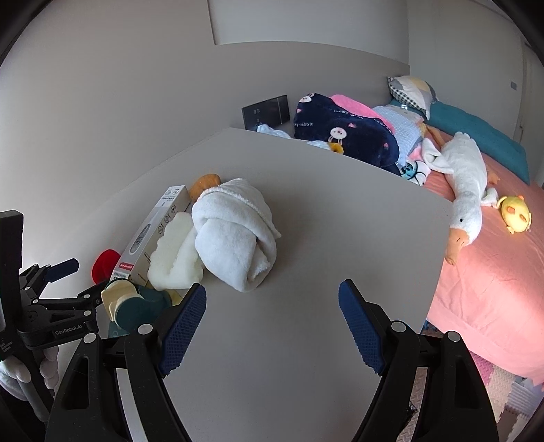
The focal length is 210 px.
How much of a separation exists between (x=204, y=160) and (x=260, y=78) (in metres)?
0.302

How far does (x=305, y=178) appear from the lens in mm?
281

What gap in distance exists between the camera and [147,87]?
0.289 metres

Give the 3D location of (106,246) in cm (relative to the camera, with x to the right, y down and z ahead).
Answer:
(-23.5, 3.3, 23.2)

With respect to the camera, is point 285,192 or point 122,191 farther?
point 122,191

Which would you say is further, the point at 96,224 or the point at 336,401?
the point at 96,224

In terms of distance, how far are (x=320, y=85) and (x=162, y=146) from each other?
59.3cm

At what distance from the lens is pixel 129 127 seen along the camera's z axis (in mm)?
303

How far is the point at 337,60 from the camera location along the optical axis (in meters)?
0.655

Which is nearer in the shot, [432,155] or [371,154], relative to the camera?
[371,154]

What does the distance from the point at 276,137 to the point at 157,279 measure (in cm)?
33.6

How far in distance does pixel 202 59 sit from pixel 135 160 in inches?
10.04

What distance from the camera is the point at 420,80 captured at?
1.146 metres

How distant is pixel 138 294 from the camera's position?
136mm

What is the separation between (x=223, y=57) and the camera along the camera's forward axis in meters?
0.366

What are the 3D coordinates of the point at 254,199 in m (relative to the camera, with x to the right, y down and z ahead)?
(-0.014, -0.016, 0.164)

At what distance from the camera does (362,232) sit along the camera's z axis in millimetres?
205

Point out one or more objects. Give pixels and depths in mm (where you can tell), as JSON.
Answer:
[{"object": "worktop", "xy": [306, 240], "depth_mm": 206}, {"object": "bed", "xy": [479, 284]}]
